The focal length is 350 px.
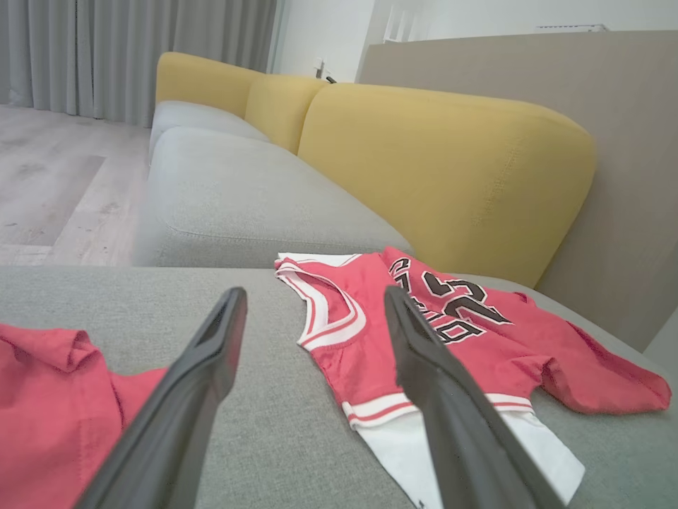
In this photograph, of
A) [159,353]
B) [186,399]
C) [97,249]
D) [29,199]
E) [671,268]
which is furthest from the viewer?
[29,199]

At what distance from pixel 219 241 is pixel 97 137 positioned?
7.790 ft

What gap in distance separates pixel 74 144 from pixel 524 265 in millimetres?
2459

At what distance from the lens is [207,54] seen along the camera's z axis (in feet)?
10.066

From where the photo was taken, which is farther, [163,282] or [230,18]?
[230,18]

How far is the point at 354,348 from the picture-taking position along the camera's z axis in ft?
0.924

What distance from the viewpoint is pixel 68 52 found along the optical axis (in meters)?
2.608

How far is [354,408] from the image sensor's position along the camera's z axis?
0.227m

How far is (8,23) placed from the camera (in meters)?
2.379

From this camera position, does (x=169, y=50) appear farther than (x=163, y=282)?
Yes

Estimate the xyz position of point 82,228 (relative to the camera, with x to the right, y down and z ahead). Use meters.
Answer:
(-0.870, -0.089, 1.102)

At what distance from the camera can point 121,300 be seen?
0.914 ft

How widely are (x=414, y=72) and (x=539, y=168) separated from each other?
0.922m

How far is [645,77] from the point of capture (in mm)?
761

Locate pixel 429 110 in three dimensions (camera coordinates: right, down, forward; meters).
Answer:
(0.226, -0.359, 0.892)

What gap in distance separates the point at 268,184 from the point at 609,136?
2.562ft

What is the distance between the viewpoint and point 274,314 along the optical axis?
1.040ft

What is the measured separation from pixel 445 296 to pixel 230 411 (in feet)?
0.903

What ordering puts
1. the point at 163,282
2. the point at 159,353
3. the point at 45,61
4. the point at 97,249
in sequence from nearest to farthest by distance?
the point at 159,353 → the point at 163,282 → the point at 97,249 → the point at 45,61

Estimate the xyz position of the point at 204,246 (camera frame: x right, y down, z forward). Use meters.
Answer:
(-0.219, -0.013, 0.551)

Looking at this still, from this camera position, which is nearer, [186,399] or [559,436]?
[186,399]

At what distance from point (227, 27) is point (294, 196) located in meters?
3.098

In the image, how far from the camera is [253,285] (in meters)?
0.368
